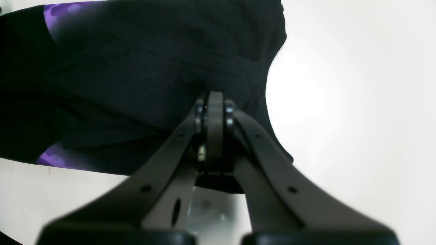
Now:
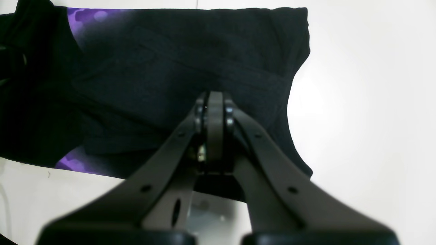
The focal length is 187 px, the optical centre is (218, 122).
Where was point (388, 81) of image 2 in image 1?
[391, 77]
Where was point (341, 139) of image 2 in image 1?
[344, 135]
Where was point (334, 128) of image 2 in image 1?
[336, 124]
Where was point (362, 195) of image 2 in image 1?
[364, 192]
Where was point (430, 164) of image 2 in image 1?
[432, 160]
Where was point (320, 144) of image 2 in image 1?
[322, 140]
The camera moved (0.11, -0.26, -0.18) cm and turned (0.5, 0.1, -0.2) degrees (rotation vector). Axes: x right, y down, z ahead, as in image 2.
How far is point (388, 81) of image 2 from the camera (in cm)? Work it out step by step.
Match in image 1: (391, 77)
Lens distortion: small
Corrected for the turn = (391, 77) rotated by (-0.5, -0.1, 0.2) degrees = (390, 79)
Parallax in x = 390 − 388 = 2 px, too small to triangulate
Estimated depth ≈ 22.2 cm
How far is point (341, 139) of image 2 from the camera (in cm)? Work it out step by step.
Match in image 1: (344, 135)
Lens distortion: small
Corrected for the turn = (344, 135) rotated by (-0.5, -0.1, 0.2) degrees = (344, 137)
Parallax in x = 344 − 341 = 3 px, too small to triangulate
Estimated depth ≈ 21.8 cm
